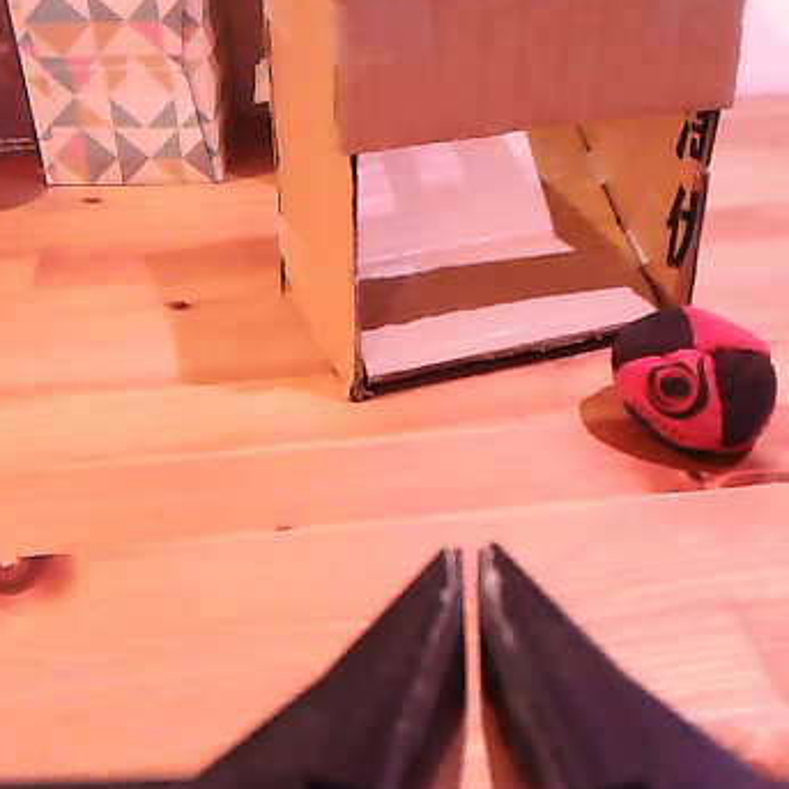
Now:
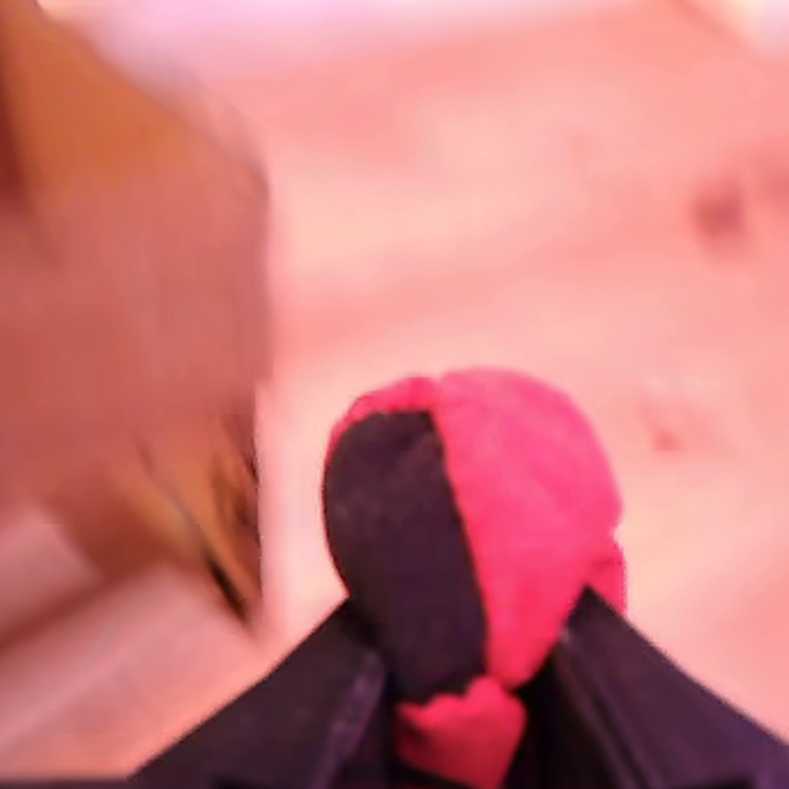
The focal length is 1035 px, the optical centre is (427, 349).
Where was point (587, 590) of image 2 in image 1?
on the gripper
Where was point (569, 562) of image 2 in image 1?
moved
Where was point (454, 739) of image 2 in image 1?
moved
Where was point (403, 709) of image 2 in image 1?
on the gripper
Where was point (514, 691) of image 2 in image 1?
on the gripper
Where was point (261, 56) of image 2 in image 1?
out of view
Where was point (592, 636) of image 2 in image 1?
on the gripper
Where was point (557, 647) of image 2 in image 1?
on the gripper
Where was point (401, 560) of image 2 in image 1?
on the gripper
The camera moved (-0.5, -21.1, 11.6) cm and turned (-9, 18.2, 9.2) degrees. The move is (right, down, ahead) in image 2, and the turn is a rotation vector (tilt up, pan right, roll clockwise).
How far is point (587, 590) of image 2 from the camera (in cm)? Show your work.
Same point in image 1: it moves with the camera, so can't triangulate
Depth by eye ~ 11.2 cm
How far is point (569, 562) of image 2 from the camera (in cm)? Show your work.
Same point in image 1: it moved, so can't triangulate
Depth by eye ~ 9.9 cm
